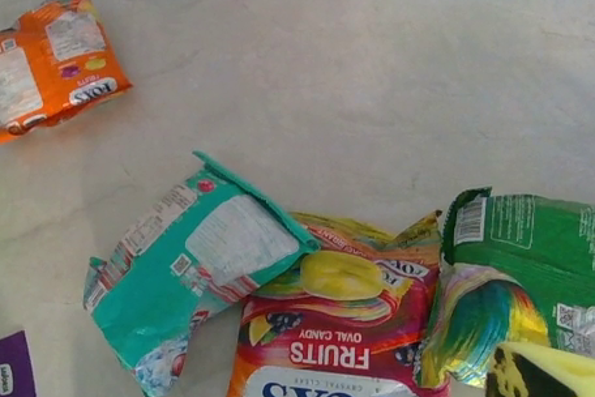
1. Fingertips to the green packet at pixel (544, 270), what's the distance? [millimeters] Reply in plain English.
The gap from the gripper tips to the green packet at pixel (544, 270) is around 243 millimeters.
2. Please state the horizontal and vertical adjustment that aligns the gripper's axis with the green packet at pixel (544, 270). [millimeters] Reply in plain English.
The sideways and vertical offset from the gripper's axis to the green packet at pixel (544, 270) is 167 millimeters right and 90 millimeters down.
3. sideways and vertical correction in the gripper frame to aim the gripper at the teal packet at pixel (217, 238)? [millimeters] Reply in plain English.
The alignment correction needed for the teal packet at pixel (217, 238) in the tool frame is 6 millimeters left and 100 millimeters down.
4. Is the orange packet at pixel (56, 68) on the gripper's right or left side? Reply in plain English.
The side of the gripper that the orange packet at pixel (56, 68) is on is the left.
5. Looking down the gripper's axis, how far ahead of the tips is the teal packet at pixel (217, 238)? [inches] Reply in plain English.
In the gripper's forward direction, the gap from the tips to the teal packet at pixel (217, 238) measures 7.8 inches.
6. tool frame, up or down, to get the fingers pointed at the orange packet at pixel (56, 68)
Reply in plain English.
In the tool frame, pointing straight at the orange packet at pixel (56, 68) requires the gripper to move down.
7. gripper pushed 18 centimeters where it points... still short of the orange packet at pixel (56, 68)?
Yes.
